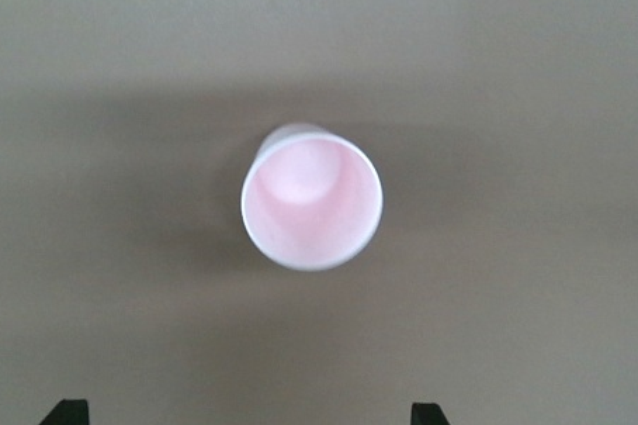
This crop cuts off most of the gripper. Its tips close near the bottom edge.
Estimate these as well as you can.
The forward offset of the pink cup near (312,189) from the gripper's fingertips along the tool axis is 21.1 centimeters.
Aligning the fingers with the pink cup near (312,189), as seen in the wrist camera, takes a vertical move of 5.7 centimeters up.
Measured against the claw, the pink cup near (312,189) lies right.
